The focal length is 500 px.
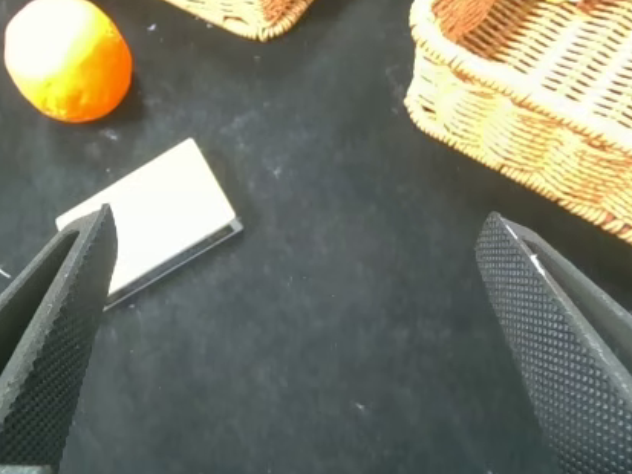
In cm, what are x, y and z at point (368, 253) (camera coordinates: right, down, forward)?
(2.7, 0.9, 27.1)

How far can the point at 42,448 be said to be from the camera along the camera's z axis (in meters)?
0.078

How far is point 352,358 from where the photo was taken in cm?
25.3

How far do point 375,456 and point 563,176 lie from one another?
6.23 inches

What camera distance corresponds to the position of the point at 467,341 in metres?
0.249

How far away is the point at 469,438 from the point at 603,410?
0.165 meters

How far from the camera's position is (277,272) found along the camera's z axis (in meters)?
0.274

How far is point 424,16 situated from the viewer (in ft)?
0.776

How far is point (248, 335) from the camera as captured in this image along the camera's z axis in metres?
0.264

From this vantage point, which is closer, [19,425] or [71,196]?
[19,425]

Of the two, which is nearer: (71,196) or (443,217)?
(443,217)

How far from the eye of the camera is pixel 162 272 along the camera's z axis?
0.914 feet

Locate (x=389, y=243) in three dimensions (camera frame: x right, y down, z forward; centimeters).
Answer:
(3.8, 0.4, 27.1)

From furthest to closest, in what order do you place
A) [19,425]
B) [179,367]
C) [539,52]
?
[539,52]
[179,367]
[19,425]

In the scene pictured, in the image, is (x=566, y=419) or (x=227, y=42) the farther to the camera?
(x=227, y=42)

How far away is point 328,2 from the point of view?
1.099 ft

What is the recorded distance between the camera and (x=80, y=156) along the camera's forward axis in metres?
0.320

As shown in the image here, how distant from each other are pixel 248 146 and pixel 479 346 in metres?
0.172

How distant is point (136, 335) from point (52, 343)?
0.199 m

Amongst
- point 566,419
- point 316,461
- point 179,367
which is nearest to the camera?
point 566,419

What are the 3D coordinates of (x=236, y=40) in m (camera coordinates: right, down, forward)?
(-0.055, -0.133, 0.336)

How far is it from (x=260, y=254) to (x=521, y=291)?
0.184m

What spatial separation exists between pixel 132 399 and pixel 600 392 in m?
0.236
